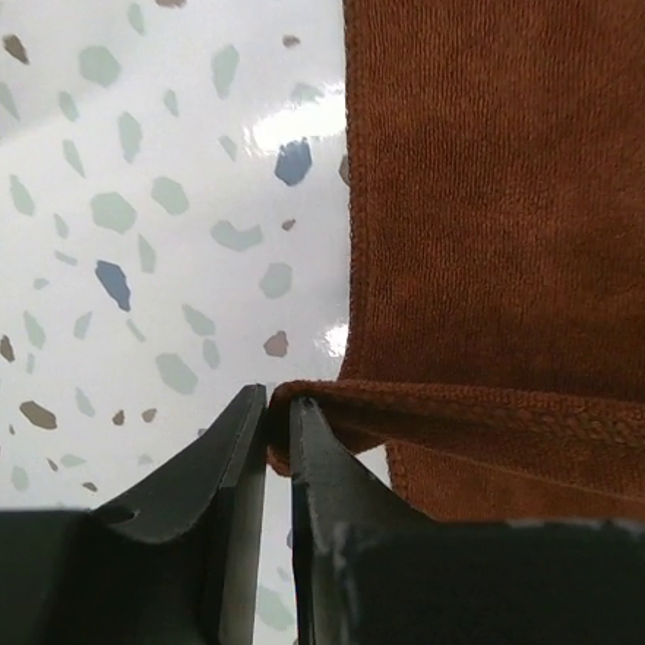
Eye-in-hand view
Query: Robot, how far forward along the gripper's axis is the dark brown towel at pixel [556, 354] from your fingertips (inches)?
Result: Approx. 0.7 inches.
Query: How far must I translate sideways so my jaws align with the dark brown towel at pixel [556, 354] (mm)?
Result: Should be 81 millimeters right.
